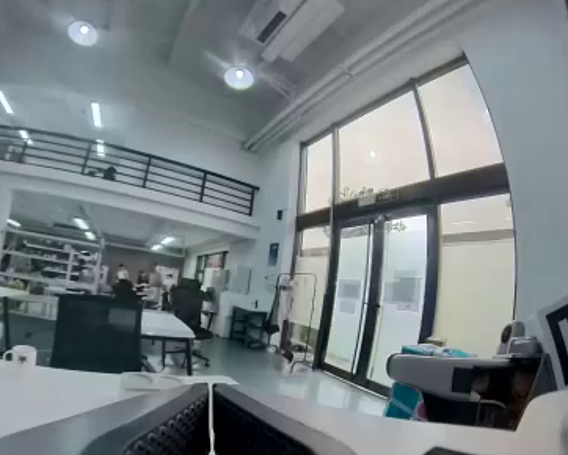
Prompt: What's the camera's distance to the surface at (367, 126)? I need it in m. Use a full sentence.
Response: The surface at (367, 126) appears at a camera distance of 4.074 metres.

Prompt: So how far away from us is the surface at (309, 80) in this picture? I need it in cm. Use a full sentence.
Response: In this image, the depth of the surface at (309, 80) is roughly 446.1 centimetres.

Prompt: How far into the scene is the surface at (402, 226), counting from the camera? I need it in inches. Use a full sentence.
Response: From where the picture was taken, the surface at (402, 226) is about 128.7 inches away.

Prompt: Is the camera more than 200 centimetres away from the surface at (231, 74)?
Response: Yes.

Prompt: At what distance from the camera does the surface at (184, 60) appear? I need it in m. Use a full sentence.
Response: The depth of the surface at (184, 60) is 4.358 metres.

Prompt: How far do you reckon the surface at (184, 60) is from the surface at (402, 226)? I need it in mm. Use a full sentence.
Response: The distance of the surface at (184, 60) from the surface at (402, 226) is about 5125 millimetres.

